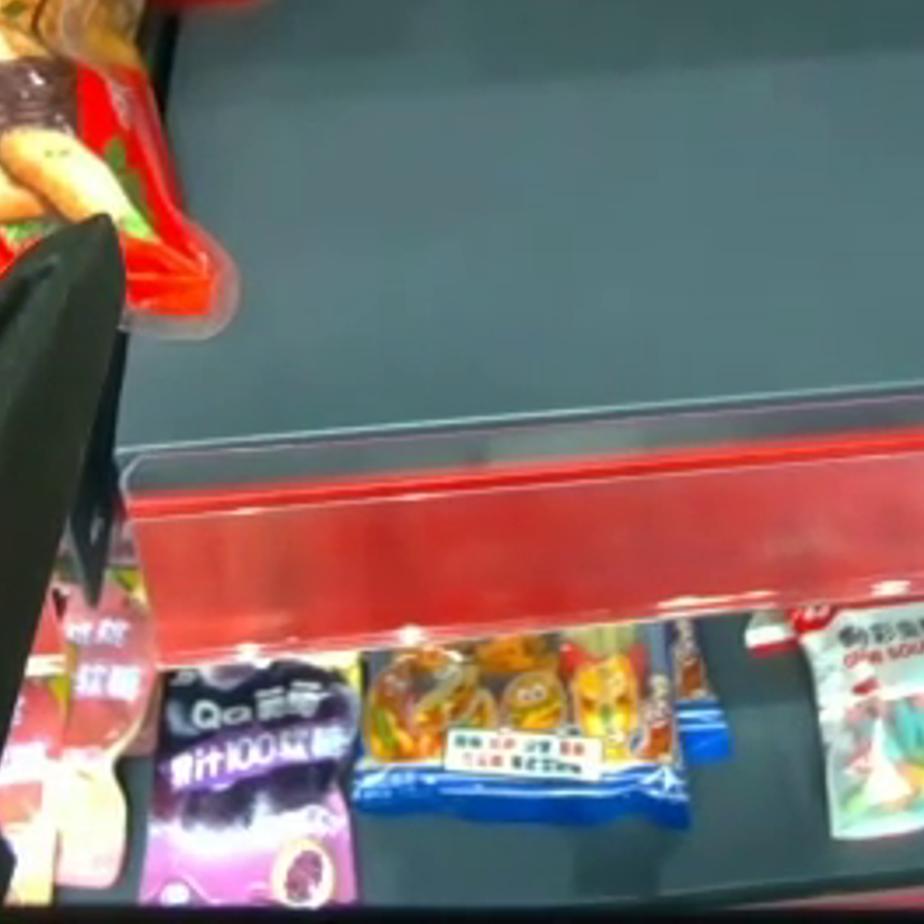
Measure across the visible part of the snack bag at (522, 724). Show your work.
Physical size ≈ 14.7 cm
Edge pixels: (365, 724), (673, 724)
Apparent size = 673 − 365 = 308 px
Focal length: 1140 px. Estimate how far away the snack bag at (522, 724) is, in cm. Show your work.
Depth = focal length × physical size / apparent size = 1140 × 14.7 / 308 = 54.4 cm
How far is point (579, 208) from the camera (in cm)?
27.6
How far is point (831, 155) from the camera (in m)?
0.29
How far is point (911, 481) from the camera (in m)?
0.23
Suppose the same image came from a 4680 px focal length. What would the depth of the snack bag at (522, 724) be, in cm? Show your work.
Depth = focal length × physical size / apparent size = 4680 × 14.7 / 308 = 223.4 cm
